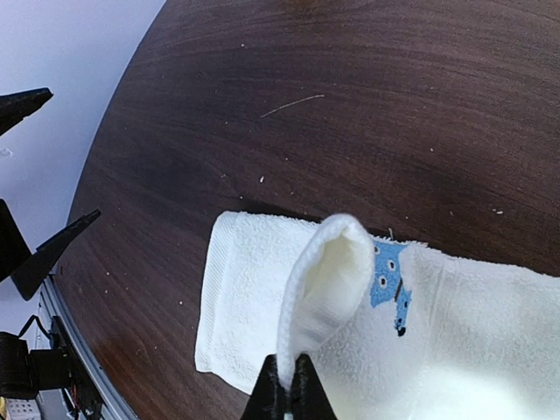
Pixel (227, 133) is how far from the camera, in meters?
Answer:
0.247 m
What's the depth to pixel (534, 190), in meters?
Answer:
0.125 m
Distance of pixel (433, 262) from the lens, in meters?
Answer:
0.145 m
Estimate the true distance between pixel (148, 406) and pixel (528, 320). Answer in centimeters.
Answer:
32.8 cm
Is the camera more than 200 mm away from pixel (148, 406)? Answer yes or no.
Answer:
yes
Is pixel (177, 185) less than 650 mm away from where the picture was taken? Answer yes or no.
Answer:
yes
